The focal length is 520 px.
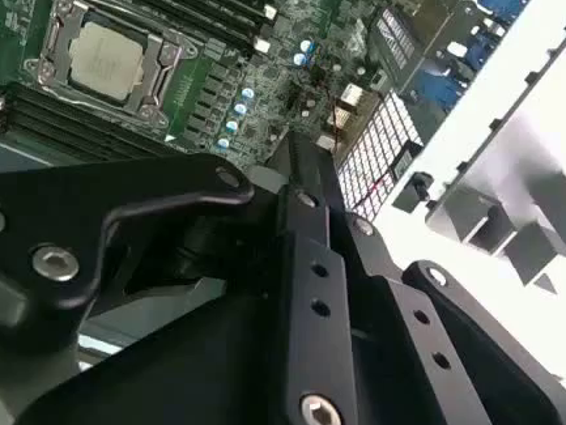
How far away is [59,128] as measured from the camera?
1.186ft

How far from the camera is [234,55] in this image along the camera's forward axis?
0.333 m

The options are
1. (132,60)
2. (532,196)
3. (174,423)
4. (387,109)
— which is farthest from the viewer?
(532,196)

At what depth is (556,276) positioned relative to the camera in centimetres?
45.0

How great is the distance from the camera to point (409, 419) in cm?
8.0

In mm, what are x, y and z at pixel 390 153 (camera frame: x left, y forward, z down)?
(-55, 269, -31)

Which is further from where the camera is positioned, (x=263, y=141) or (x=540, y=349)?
(x=540, y=349)

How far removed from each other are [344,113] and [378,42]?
5.8 cm

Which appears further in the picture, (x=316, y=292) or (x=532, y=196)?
(x=532, y=196)

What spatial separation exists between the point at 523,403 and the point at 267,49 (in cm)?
25.9

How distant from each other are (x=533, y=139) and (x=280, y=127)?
0.609ft

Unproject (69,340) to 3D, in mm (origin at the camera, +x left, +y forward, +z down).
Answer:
(31, 75, 19)

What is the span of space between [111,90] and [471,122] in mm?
240

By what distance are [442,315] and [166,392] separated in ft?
0.226

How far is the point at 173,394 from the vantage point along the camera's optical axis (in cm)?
6.8

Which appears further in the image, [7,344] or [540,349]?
[540,349]

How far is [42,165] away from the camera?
1.211 ft

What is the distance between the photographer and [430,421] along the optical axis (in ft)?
0.248

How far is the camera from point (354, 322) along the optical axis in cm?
10.9

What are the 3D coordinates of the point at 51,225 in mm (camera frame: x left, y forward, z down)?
(36, 79, 2)

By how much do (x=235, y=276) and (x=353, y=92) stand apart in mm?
240

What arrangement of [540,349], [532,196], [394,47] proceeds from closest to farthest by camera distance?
[394,47]
[532,196]
[540,349]

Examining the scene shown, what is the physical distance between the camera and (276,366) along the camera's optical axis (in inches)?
2.80
